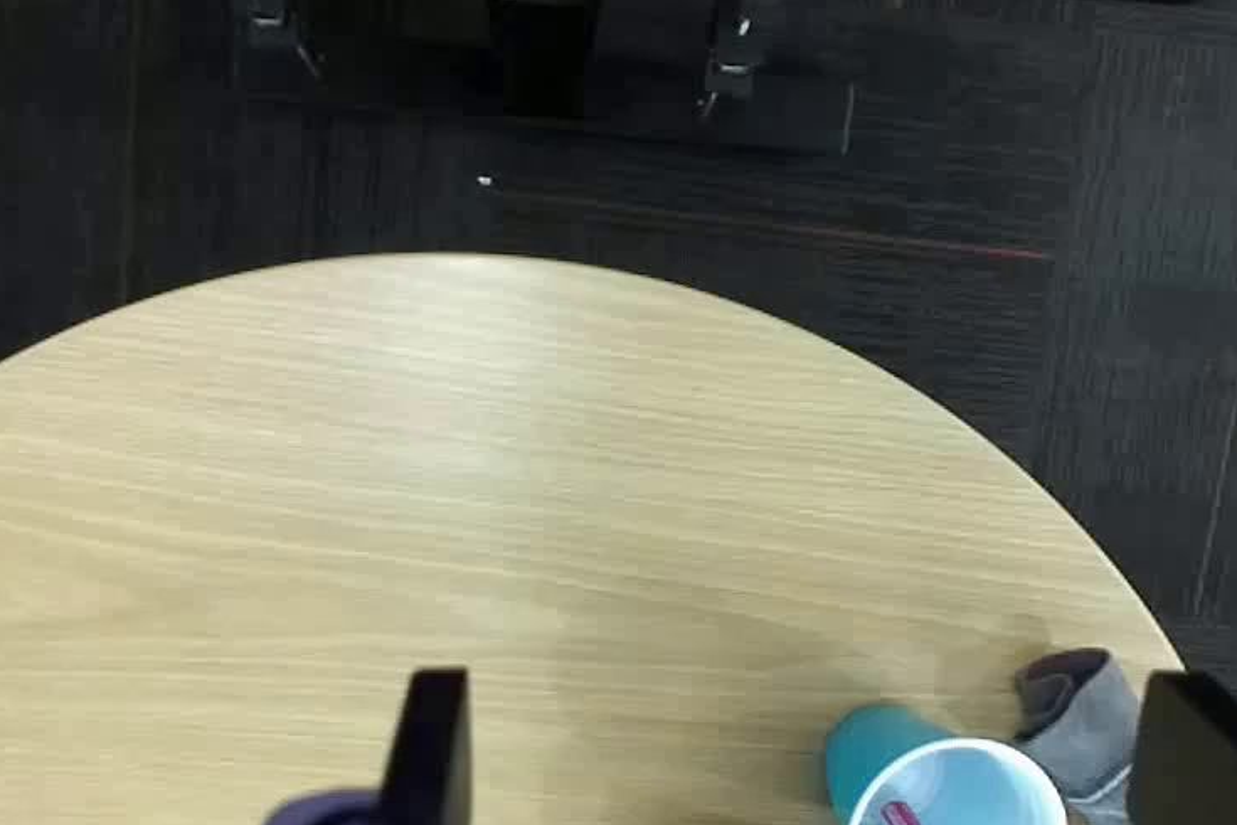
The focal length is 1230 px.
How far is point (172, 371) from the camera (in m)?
0.605
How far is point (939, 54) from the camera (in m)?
1.350
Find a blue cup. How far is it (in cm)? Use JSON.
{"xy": [882, 731], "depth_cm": 61.2}
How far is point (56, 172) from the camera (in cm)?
134.3
